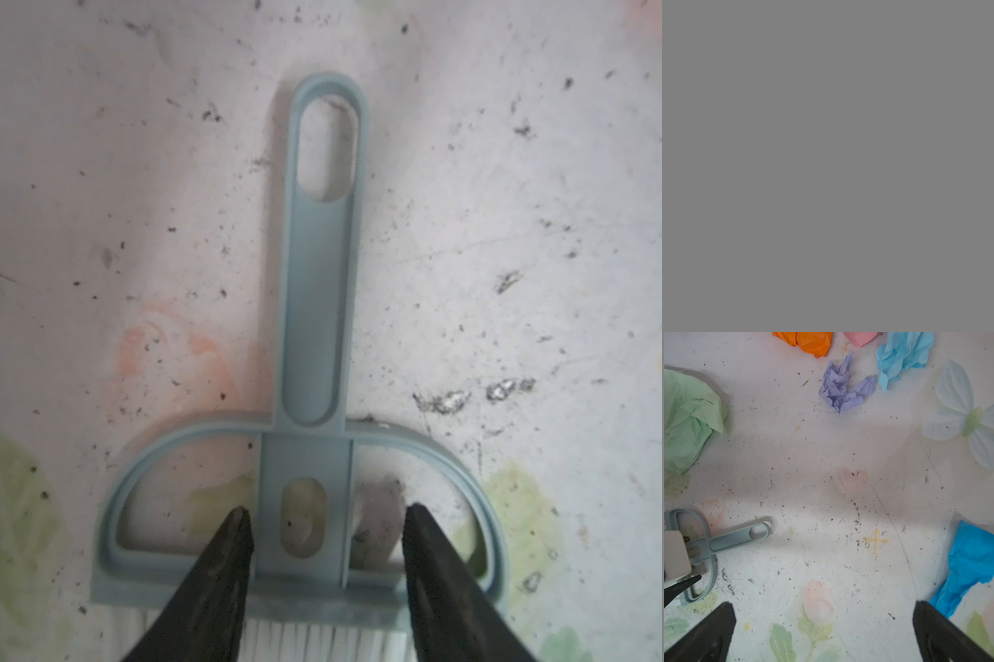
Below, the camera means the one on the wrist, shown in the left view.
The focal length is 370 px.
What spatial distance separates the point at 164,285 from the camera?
3.82 inches

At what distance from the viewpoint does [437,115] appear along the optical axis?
0.09 m

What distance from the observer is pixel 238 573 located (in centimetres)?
8.3

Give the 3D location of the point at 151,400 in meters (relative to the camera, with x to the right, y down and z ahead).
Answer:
(-0.048, 0.017, 0.101)

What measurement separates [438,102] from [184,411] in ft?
0.33

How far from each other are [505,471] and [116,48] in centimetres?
14.3

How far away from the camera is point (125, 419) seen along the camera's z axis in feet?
0.33

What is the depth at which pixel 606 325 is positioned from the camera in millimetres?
96

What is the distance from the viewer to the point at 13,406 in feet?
0.34

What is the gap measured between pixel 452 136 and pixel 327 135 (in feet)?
0.10

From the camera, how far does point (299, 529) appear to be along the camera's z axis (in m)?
0.10

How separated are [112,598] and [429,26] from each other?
6.39 inches

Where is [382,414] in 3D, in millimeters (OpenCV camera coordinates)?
(13, 21, 100)

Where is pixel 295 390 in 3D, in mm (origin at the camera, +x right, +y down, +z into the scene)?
(-9, 14, 98)

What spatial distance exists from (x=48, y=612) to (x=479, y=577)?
0.12 meters

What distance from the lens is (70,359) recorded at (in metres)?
0.10

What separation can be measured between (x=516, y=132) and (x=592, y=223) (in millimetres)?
29

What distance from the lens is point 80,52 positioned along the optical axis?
0.09 meters
